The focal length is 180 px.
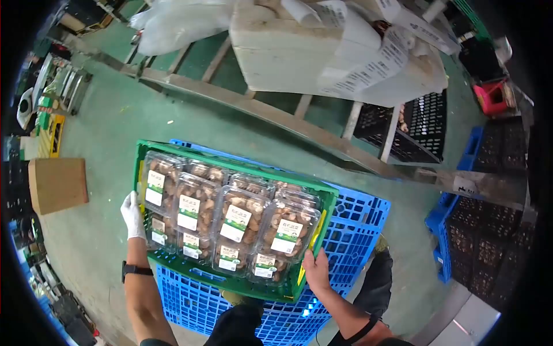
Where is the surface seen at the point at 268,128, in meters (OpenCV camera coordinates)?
(-0.023, -0.166, 0.754)

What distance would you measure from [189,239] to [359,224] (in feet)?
2.18

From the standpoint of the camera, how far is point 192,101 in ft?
2.51

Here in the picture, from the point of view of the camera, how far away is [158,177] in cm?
40.5

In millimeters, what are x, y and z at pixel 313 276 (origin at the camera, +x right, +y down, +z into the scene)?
(104, 281, 382)

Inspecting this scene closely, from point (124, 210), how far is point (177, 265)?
258 mm

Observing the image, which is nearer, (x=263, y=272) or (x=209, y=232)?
(x=209, y=232)

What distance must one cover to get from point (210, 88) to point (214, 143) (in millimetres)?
390

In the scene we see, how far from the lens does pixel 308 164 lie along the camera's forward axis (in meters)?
0.79

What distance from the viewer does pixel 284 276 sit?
1.662 feet

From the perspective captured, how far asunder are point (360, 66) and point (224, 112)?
2.099 feet

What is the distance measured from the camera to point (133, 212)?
0.37 meters

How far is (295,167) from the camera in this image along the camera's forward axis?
2.596 feet

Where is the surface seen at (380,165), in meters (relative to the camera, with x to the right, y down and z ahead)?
(0.317, -0.003, 0.456)

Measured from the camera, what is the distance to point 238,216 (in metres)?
0.41

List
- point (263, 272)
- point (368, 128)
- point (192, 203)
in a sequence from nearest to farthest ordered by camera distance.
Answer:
1. point (192, 203)
2. point (263, 272)
3. point (368, 128)

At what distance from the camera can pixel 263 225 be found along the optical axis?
0.44 meters

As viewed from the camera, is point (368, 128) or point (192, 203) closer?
point (192, 203)

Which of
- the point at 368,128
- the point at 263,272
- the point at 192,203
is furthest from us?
the point at 368,128

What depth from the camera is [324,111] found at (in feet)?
2.45

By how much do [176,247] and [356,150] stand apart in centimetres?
67.0

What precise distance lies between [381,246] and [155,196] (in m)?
1.05

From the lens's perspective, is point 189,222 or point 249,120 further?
point 249,120
